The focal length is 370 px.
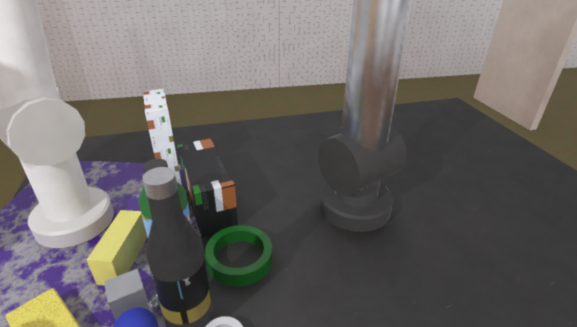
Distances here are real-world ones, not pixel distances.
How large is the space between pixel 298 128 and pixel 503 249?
1.680ft

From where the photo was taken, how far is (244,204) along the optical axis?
2.212ft

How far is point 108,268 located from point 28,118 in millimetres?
223

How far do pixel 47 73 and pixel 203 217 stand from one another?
0.968ft

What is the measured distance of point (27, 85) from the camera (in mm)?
461

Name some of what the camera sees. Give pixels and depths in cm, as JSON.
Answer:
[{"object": "block", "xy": [125, 293], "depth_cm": 45.5}, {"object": "bottle", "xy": [176, 260], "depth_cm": 37.1}]

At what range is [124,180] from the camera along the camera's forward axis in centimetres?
72.7

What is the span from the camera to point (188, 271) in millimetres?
385

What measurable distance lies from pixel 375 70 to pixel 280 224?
0.30 meters

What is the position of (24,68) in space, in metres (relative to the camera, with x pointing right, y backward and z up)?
(-0.334, -0.452, 0.120)

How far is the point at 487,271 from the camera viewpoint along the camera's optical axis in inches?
21.83

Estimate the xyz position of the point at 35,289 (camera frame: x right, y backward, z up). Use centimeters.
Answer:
(-35.9, -50.7, -17.8)

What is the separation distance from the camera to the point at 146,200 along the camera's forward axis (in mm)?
475

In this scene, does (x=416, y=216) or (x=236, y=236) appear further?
(x=416, y=216)

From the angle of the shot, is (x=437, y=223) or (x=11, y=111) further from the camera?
(x=437, y=223)

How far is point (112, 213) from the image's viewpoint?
632 mm

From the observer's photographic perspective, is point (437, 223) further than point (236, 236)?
Yes

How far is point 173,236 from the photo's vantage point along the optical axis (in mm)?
365
